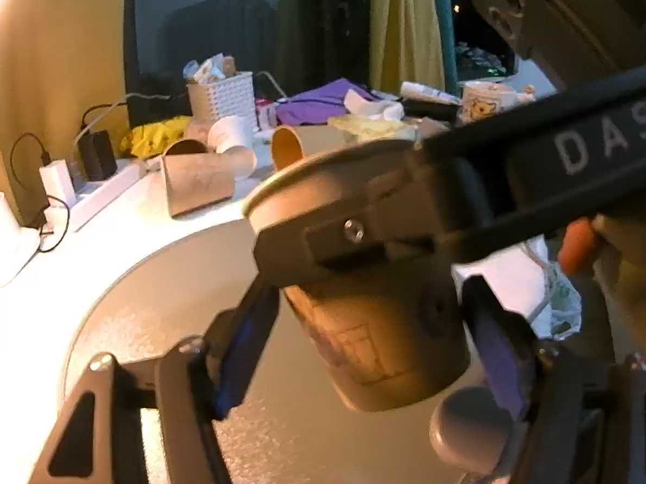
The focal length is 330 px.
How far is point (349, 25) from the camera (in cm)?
109.2
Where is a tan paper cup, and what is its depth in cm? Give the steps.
Pixel: (292, 144)
Edges: (271, 151), (336, 128)
Apparent span = √((336 - 271)² + (151 - 128)²) = 69 px
Actual span ≈ 8.9 cm
Depth = focal length · actual span / apparent span = 330 · 8.9 / 69 = 42.6 cm
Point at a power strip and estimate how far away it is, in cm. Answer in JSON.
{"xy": [92, 196], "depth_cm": 33.5}
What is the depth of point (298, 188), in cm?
9.0
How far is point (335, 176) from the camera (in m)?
0.089
